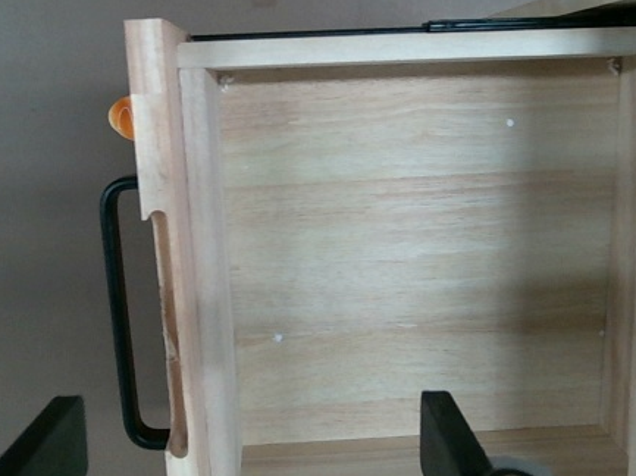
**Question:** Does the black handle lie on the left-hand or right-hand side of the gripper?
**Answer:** Left

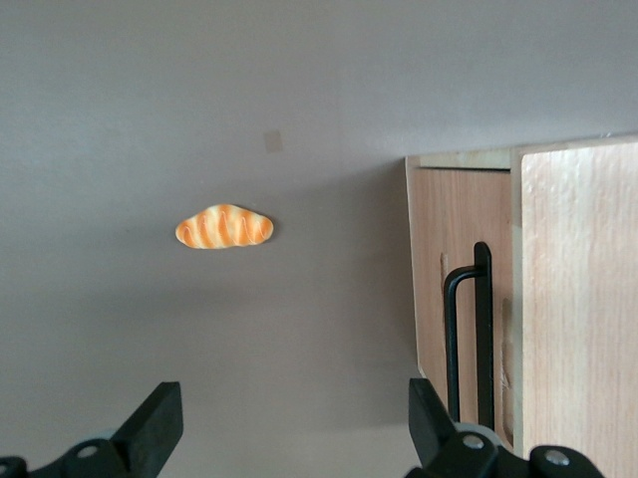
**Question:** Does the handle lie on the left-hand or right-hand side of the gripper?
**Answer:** Right

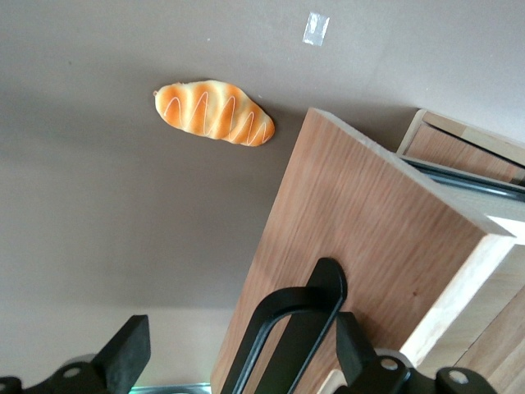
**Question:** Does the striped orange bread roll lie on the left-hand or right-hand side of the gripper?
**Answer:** Left

